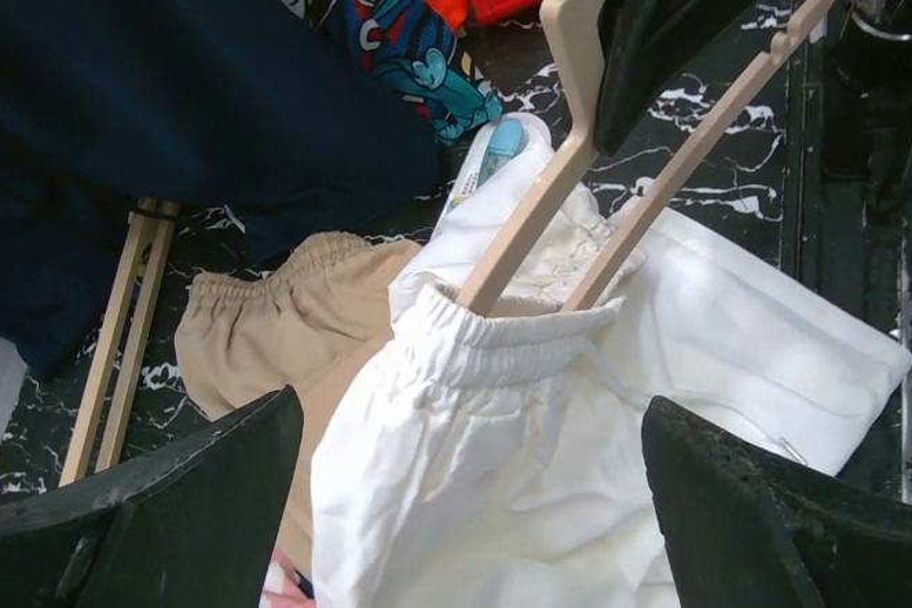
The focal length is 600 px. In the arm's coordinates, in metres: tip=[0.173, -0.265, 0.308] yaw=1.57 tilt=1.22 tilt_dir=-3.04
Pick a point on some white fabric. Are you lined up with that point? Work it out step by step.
White fabric: pixel (523, 509)
Spot straight below the gripper: (565, 476)
Error right in the picture ≈ -0.022 m
Error up in the picture ≈ -0.018 m
Picture right, in the arm's axes = (cos(yaw), sin(yaw)) = (cos(1.57), sin(1.57)) = (0.001, 1.000)
Picture up, in the arm's axes = (-sin(yaw), cos(yaw)) = (-1.000, 0.001)
Move = error right · picture right + error up · picture up = -0.022 · (0.001, 1.000) + (-0.018) · (-1.000, 0.001) = (0.018, -0.022) m
Goal = tip + move = (0.173, -0.265) + (0.018, -0.022) = (0.191, -0.287) m
Distance to move = √(0.018² + (-0.022)²) = 0.028 m
Lined up (within 0.02 m)? 0.028 ≥ 0.02, so no
